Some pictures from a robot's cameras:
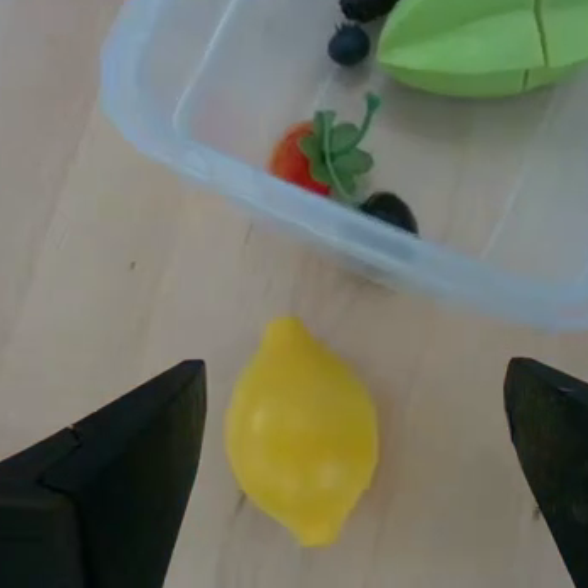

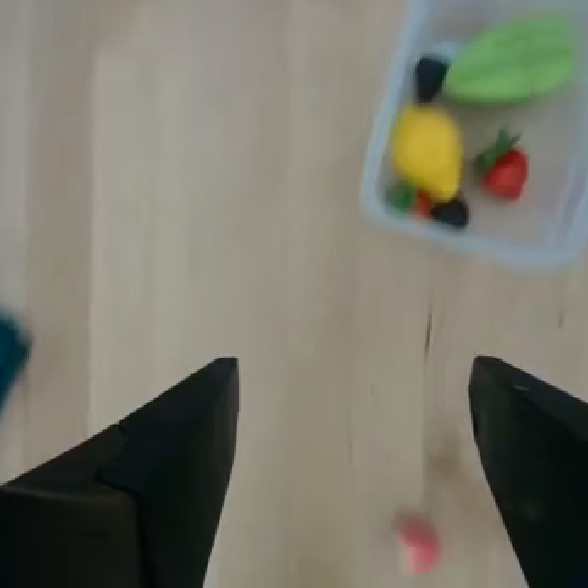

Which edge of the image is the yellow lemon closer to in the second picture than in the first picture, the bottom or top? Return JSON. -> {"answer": "top"}
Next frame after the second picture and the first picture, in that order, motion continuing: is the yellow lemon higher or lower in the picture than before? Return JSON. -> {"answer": "lower"}
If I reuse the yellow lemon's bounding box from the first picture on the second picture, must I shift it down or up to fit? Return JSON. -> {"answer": "up"}
